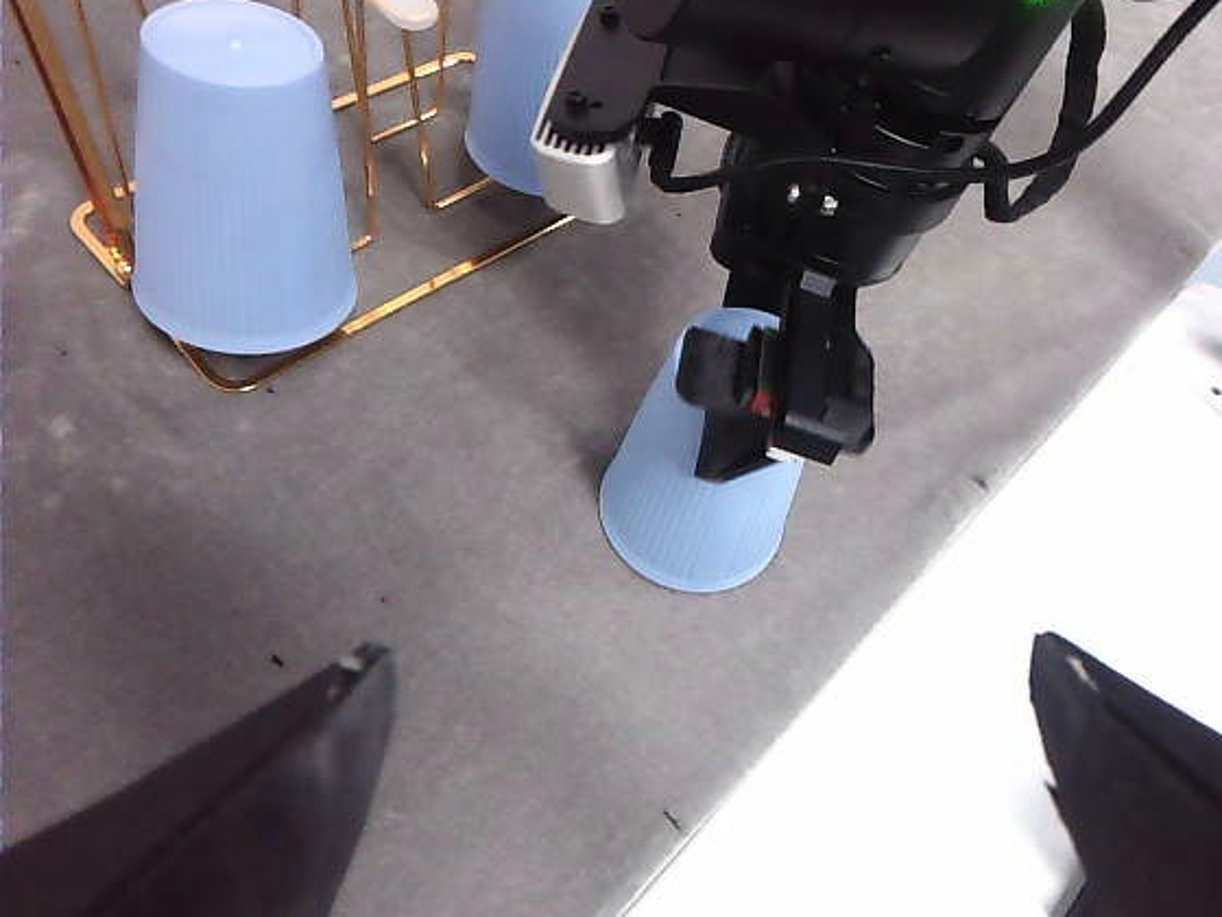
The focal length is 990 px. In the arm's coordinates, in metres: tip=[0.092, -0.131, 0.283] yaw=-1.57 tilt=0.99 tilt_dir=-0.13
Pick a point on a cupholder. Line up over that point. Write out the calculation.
Cupholder: pixel (439, 282)
Spot straight below the gripper: below the picture
Error right in the picture ≈ -0.089 m
Error up in the picture ≈ 0.293 m
Picture right, in the arm's axes = (cos(yaw), sin(yaw)) = (cos(-1.57), sin(-1.57)) = (0.001, -1.000)
Picture up, in the arm's axes = (-sin(yaw), cos(yaw)) = (1.000, 0.001)
Move = error right × picture right + error up × picture up = -0.089 × (0.001, -1.000) + 0.293 × (1.000, 0.001) = (0.293, 0.089) m
Goal = tip + move = (0.092, -0.131) + (0.293, 0.089) = (0.385, -0.042) m
Length of the move = √(0.293² + 0.089²) = 0.306 m
Already lined up (within 0.02 m)? 0.306 ≥ 0.02, so no
